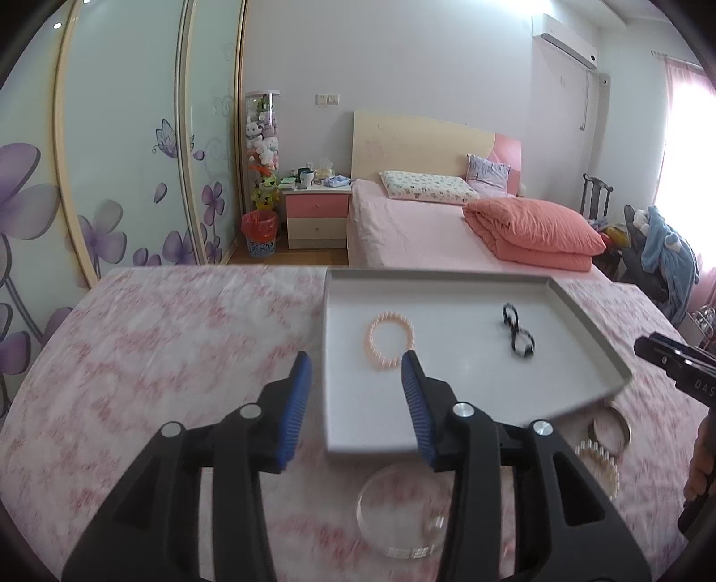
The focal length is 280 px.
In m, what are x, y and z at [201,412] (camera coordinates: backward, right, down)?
(-0.182, -0.126, 0.098)

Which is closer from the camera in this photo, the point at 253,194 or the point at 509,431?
the point at 509,431

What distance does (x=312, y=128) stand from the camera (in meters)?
1.798

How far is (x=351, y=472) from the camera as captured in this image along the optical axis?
159 millimetres

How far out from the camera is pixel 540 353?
25.5 cm

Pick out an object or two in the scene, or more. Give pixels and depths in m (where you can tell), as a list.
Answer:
- metal bangle (612, 431)
- clear bangle (403, 515)
- pink-and-white patterned cloth (179, 340): 0.242 m
- pearl bracelet (604, 464)
- black bead bracelet (517, 332)
- grey tray (595, 331)

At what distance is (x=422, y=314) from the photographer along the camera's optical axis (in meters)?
0.301

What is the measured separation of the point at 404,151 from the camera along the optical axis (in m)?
1.881

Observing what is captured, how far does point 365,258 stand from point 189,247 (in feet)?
3.123

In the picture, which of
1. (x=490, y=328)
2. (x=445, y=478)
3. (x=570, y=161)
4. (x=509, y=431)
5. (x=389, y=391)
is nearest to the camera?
(x=509, y=431)

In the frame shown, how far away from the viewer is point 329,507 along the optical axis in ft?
0.446

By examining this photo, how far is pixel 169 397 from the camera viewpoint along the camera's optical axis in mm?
187

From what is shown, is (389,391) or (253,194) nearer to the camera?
(389,391)

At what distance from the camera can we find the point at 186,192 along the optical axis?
1161 mm

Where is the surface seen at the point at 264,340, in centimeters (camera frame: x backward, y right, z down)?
(-25.7, -9.1, 4.8)

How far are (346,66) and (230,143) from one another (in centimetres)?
103.0

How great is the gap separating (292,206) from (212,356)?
5.653 ft

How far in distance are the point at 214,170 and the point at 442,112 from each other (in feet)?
5.716
